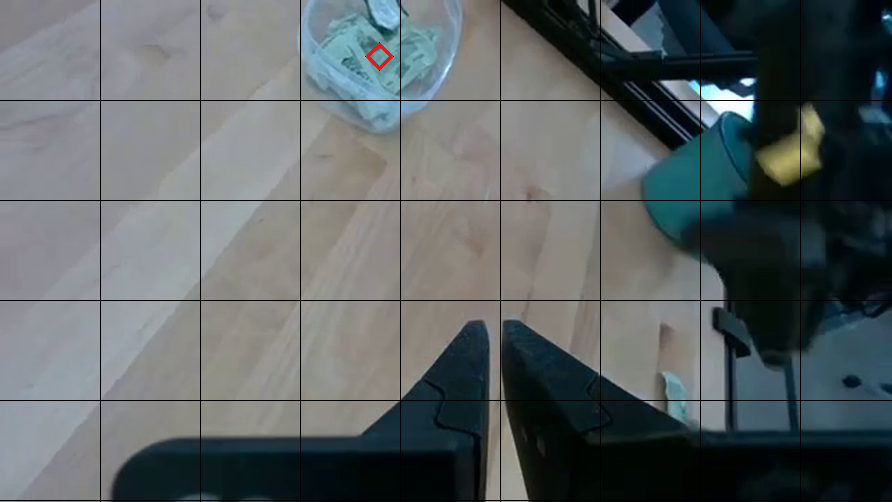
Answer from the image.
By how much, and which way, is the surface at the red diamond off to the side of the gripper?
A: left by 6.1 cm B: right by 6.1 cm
A
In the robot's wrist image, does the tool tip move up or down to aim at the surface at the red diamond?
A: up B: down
A
